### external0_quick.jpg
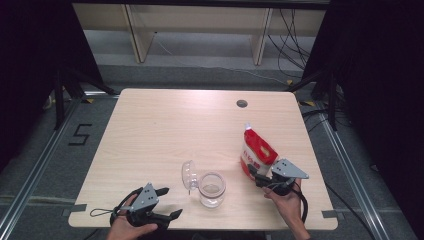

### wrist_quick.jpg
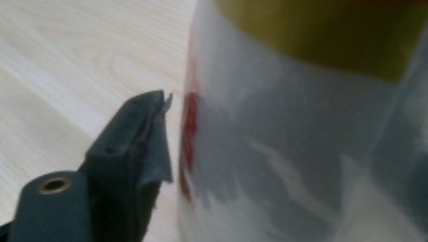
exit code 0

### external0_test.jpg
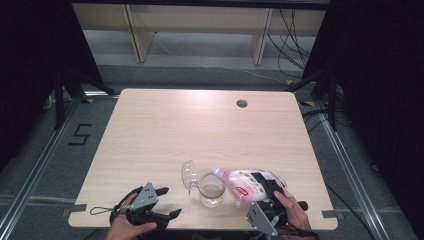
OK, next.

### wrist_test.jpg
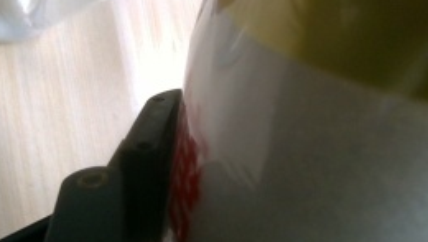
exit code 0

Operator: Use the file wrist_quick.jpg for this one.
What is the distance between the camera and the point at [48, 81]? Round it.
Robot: roughly 26 centimeters
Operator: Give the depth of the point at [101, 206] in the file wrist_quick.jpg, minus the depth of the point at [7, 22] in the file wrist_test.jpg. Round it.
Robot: -11 centimeters
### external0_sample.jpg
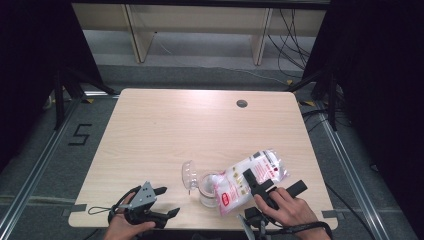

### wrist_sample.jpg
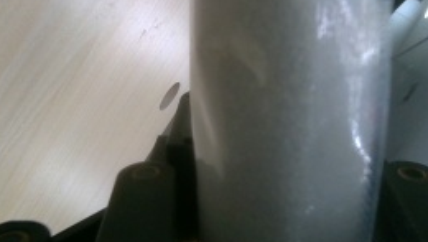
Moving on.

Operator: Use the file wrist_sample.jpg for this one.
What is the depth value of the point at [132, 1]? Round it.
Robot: roughly 31 centimeters
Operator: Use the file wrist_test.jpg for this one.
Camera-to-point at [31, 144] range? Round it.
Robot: roughly 19 centimeters
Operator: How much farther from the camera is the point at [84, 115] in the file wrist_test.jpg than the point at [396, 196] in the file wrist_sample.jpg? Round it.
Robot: 15 centimeters
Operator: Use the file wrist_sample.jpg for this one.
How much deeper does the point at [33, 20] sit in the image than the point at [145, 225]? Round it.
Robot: roughly 16 centimeters
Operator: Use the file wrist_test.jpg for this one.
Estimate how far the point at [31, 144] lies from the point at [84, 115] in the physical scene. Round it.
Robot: roughly 4 centimeters
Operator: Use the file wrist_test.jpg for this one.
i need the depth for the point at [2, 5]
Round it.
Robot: roughly 19 centimeters
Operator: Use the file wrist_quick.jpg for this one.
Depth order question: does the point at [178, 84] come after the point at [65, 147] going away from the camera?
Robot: yes
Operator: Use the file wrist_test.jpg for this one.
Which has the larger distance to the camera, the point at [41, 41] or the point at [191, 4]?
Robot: the point at [191, 4]
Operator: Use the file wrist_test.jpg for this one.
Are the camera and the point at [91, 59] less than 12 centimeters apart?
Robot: no
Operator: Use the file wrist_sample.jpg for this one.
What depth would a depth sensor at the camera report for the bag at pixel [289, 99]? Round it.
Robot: roughly 6 centimeters
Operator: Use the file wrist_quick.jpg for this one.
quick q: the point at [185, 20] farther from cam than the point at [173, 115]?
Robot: yes
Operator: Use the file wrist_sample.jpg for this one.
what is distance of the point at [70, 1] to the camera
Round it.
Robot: roughly 24 centimeters
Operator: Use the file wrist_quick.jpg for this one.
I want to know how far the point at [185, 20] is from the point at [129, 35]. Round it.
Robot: roughly 6 centimeters
